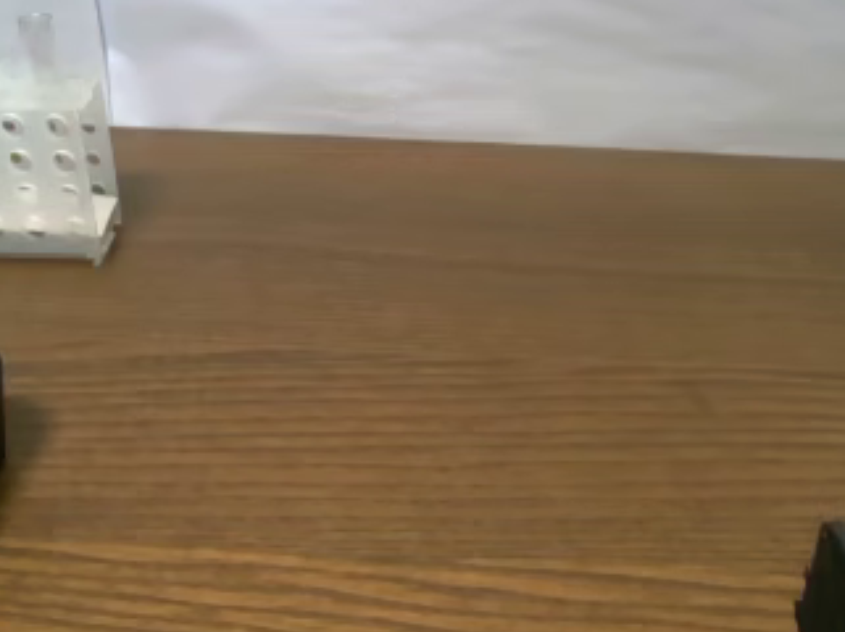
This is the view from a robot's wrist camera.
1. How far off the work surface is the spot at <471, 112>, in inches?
1in.
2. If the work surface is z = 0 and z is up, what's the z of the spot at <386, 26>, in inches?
3in.
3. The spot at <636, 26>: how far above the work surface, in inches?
3in.
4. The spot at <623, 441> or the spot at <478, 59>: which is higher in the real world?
The spot at <478, 59>.
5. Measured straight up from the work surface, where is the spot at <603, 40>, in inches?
3in.
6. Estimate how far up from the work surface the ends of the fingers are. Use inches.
7in.
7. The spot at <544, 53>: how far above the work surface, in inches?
3in.
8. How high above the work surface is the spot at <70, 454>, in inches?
0in.
